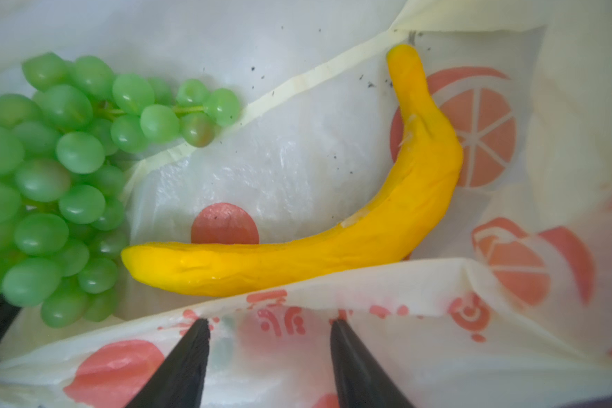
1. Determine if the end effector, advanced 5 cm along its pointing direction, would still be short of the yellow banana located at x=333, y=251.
Nope
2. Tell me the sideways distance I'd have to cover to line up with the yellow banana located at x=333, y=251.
Right: 2.7 cm
